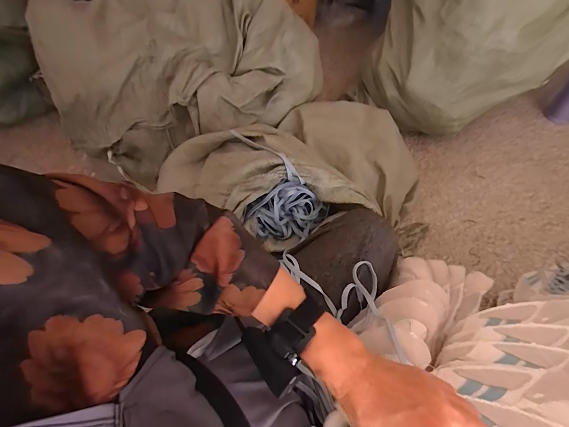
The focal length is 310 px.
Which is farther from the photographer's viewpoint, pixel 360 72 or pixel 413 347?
pixel 360 72

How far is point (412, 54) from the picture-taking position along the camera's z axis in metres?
0.959

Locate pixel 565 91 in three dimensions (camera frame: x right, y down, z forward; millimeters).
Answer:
(1029, -448, 1122)

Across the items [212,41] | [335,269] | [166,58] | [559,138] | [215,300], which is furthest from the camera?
[559,138]

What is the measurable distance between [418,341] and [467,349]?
2.71 inches

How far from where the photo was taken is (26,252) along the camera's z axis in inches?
5.98

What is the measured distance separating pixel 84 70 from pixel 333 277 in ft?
3.065

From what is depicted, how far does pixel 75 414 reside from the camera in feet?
0.526

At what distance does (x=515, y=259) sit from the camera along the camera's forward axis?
35.69 inches

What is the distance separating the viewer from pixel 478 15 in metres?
0.835

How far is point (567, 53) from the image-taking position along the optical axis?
1.024 meters

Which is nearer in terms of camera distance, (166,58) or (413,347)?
(413,347)

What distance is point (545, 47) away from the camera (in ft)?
3.138

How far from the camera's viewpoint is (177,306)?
320 millimetres

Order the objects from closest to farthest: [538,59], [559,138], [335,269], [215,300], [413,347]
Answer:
[215,300]
[413,347]
[335,269]
[538,59]
[559,138]

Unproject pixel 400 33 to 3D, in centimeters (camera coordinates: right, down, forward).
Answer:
(37.2, -57.5, 98.1)

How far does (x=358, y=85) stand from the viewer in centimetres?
111.7

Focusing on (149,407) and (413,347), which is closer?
(149,407)

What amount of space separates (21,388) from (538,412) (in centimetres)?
44.8

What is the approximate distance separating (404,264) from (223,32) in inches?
28.09

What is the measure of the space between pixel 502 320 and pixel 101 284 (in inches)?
19.90

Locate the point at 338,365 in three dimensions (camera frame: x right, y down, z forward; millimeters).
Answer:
(47, 133, 269)

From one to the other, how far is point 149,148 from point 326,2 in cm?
109.4
